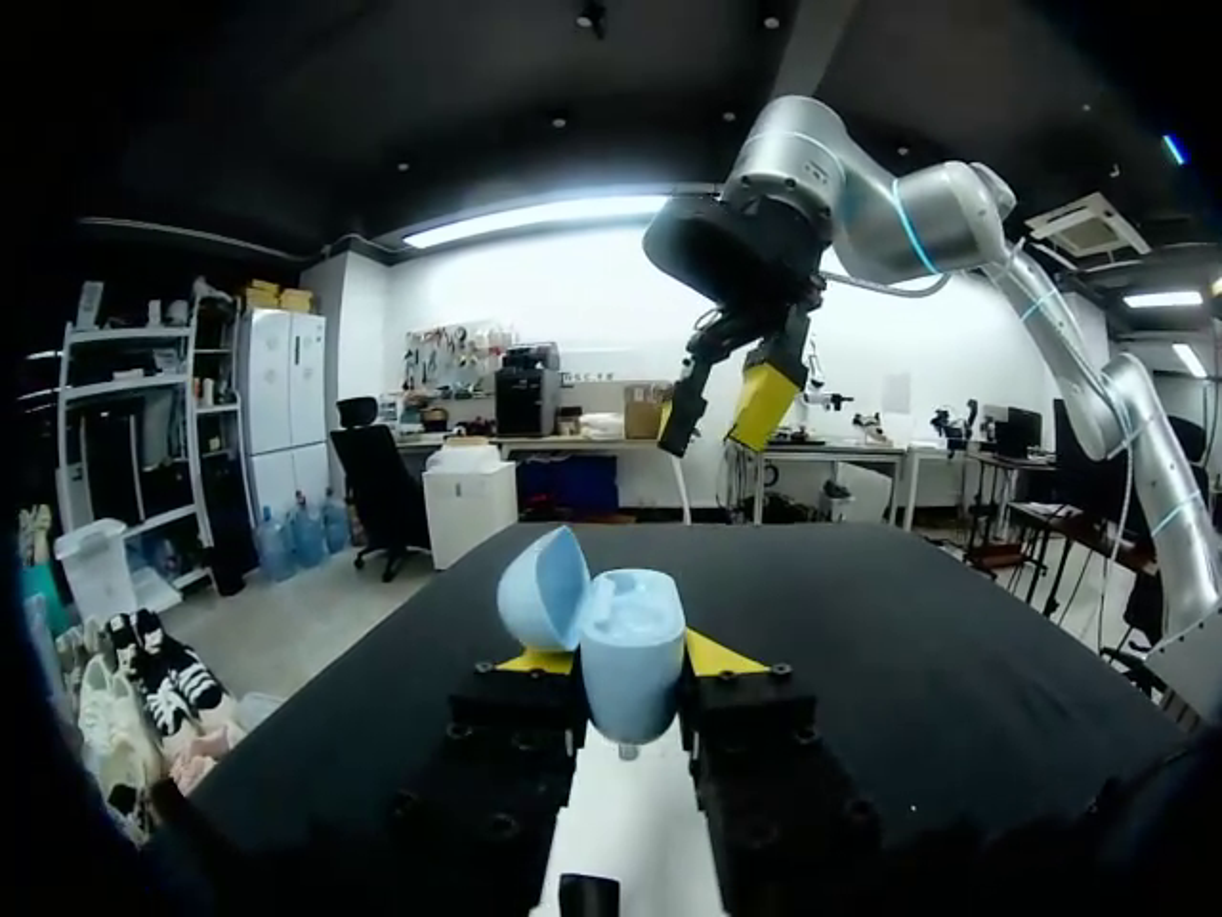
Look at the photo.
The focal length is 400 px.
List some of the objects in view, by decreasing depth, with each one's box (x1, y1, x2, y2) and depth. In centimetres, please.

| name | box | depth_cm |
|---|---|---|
| cardboard box | [624, 382, 672, 439] | 240.1 |
| white cabinet | [288, 313, 327, 447] | 230.6 |
| white cabinet | [422, 462, 517, 569] | 205.8 |
| black office chair | [330, 397, 432, 583] | 204.8 |
| blue water bottle | [292, 491, 327, 567] | 203.5 |

